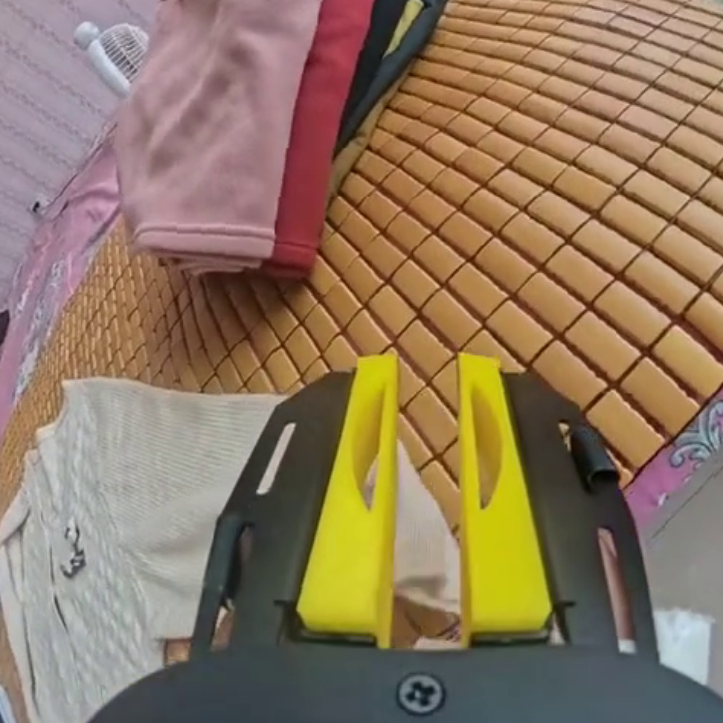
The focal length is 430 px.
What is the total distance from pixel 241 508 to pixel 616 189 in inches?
9.45

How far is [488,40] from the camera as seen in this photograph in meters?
0.30

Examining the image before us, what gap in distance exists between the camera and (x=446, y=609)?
7.63 inches

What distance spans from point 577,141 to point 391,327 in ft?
0.55

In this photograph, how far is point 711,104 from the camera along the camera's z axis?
174 millimetres

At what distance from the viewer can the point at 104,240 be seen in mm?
730

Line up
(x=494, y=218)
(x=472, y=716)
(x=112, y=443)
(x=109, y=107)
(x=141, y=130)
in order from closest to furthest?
(x=472, y=716), (x=494, y=218), (x=141, y=130), (x=112, y=443), (x=109, y=107)

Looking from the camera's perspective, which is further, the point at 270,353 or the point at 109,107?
the point at 109,107

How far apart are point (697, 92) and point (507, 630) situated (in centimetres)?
30.9

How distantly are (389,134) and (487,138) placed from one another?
9.3cm

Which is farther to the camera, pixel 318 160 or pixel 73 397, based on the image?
pixel 73 397

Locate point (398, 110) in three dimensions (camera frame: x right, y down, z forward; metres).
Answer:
(0.027, -0.216, 0.333)

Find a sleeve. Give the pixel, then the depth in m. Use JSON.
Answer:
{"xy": [440, 525], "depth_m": 0.206}

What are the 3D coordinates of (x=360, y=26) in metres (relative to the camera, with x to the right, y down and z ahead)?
(-0.010, -0.266, 0.282)

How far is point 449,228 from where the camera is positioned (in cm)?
25.9

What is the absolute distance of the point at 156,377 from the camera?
1.395 feet

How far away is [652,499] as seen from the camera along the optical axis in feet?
0.58

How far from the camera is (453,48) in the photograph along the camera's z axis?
326mm
